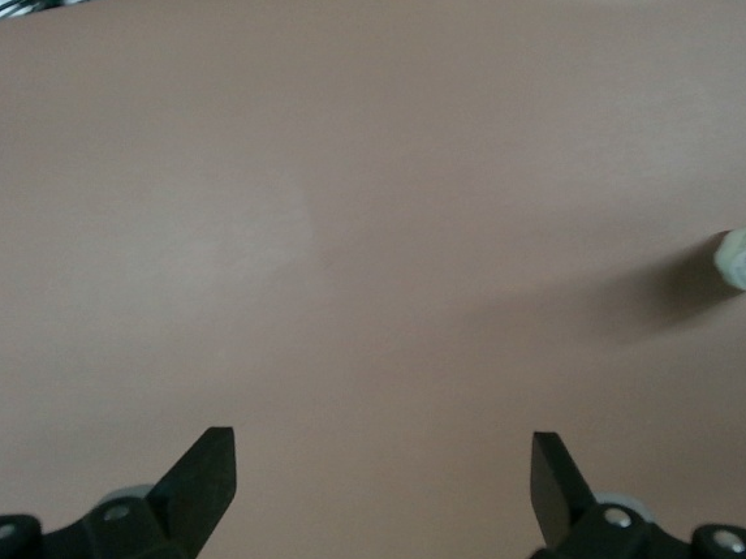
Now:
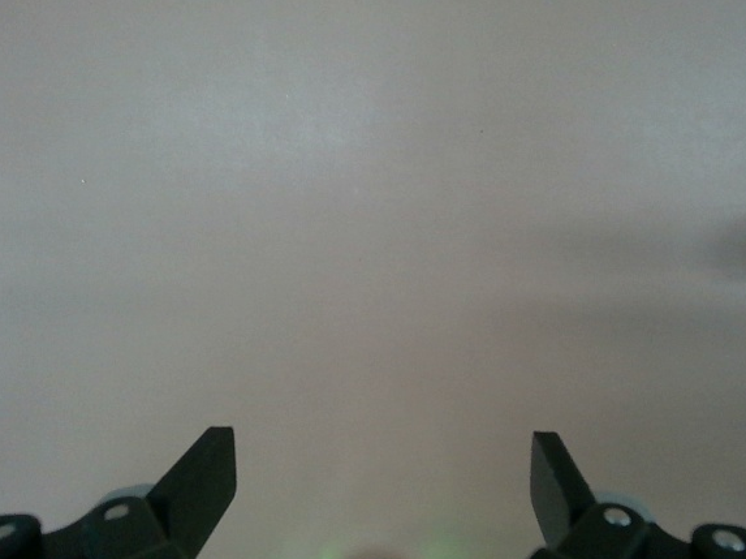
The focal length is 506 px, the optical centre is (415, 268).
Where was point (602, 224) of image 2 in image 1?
[476, 323]
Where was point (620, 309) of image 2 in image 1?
[523, 403]
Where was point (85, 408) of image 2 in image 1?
out of view
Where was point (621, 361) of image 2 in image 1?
hidden
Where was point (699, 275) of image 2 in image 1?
[591, 347]
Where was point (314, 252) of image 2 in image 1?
[193, 428]
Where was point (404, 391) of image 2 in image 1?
[327, 550]
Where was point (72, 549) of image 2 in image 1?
on the gripper
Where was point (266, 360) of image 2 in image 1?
hidden
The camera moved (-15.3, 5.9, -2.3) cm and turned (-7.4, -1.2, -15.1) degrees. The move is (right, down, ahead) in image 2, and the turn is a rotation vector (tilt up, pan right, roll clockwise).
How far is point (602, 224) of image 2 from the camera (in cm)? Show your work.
In image 1: (476, 323)
Lens distortion: small
Without the rotation = (476, 323) rotated by (7.4, 1.2, 15.1) degrees = (478, 274)
Shift in x = 478 − 602 = -124 px
Pixels from centre = 478 − 415 = 63 px
Depth = (focal length × move right − pixels from centre × move ahead) / shift = (506 × (-15.3) − 63 × (-2.3)) / (-124) = (-7741.8 − (-144.9)) / (-124) = -7596.9 / (-124) = 61.3 cm
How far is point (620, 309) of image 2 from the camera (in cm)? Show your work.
In image 1: (523, 403)
Lens distortion: small
Without the rotation = (523, 403) rotated by (7.4, 1.2, 15.1) degrees = (501, 360)
Shift in x = 501 − 620 = -119 px
Pixels from centre = 501 − 415 = 86 px
Depth = (focal length × move right − pixels from centre × move ahead) / shift = (506 × (-15.3) − 86 × (-2.3)) / (-119) = (-7741.8 − (-197.8)) / (-119) = -7544 / (-119) = 63.4 cm
